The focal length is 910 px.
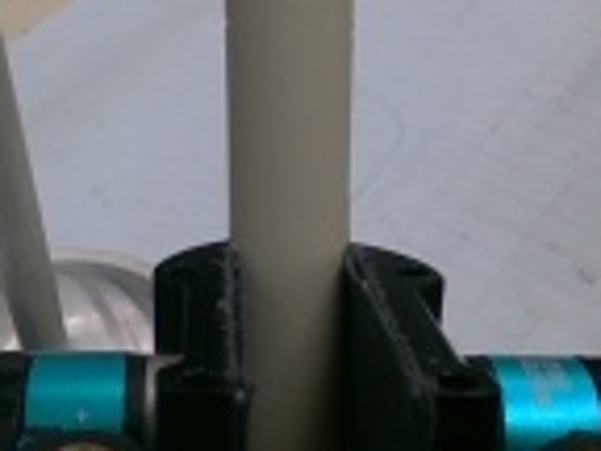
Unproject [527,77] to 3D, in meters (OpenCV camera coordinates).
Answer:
(0.125, -0.082, 0.528)

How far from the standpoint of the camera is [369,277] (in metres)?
0.093

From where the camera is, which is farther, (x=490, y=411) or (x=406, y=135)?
(x=406, y=135)

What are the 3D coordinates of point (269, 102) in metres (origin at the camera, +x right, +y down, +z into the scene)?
(-0.003, -0.012, 0.094)

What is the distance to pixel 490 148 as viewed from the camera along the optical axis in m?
0.485

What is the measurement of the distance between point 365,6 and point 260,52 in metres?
0.491

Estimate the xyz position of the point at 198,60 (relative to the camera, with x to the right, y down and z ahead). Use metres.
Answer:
(-0.060, -0.094, 0.522)

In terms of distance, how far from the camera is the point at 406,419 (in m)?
0.077

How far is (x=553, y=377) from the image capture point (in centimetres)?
7.8

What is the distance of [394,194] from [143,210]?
123mm

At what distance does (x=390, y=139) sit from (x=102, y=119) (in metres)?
0.153

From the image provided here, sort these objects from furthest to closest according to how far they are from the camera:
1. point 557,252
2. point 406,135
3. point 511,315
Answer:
point 406,135 → point 557,252 → point 511,315

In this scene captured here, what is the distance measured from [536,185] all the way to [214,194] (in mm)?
160

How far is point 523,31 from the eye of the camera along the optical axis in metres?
0.560

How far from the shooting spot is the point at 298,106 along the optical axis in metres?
0.094

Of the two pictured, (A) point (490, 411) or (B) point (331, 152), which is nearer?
(A) point (490, 411)

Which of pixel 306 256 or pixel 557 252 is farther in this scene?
pixel 557 252

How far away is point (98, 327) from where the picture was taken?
14.94 inches

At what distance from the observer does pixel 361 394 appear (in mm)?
91

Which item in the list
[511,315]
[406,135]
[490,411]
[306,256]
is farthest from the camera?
[406,135]

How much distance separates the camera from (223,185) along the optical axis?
1.488 ft

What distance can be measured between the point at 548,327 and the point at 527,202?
0.253ft

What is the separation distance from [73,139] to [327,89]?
39.6 cm
